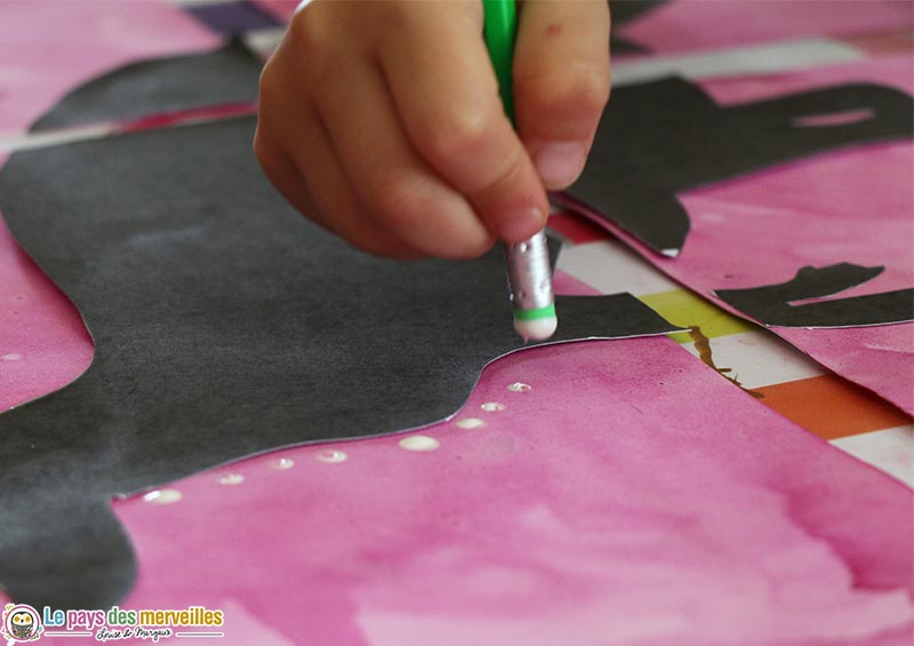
the metal ferrule camera depth: 0.295 metres
the metal ferrule_width: 0.007 metres
